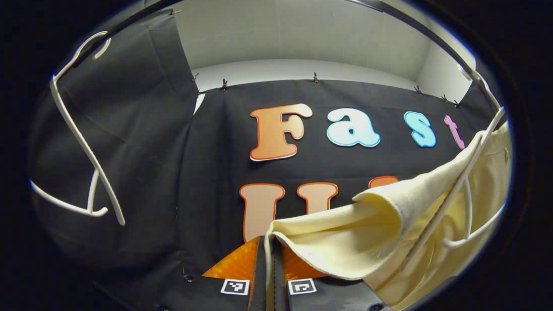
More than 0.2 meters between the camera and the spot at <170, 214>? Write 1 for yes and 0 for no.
1
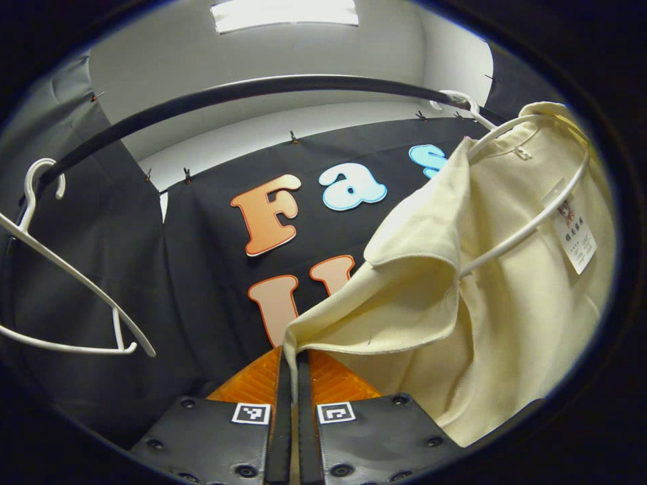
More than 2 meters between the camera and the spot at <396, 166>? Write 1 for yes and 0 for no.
0
